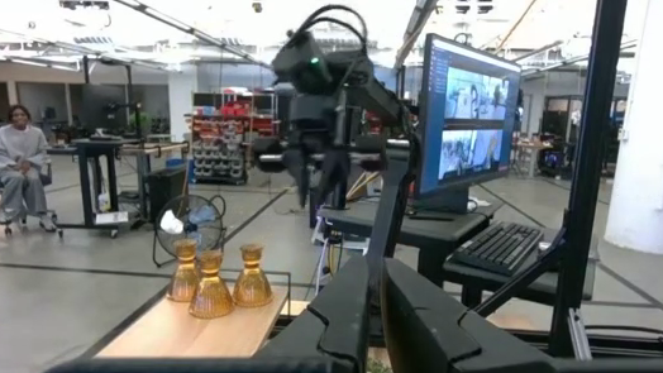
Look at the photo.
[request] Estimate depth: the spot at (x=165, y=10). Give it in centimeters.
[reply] 401.0 cm or so.
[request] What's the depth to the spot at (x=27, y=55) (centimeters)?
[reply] 428.2 cm.
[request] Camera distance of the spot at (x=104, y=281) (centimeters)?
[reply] 245.1 cm or so.
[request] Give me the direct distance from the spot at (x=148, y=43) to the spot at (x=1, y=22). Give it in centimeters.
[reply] Approximately 130.7 cm.
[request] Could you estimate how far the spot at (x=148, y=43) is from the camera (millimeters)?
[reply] Looks like 4268 mm.
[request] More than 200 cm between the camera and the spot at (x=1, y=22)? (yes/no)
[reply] Yes
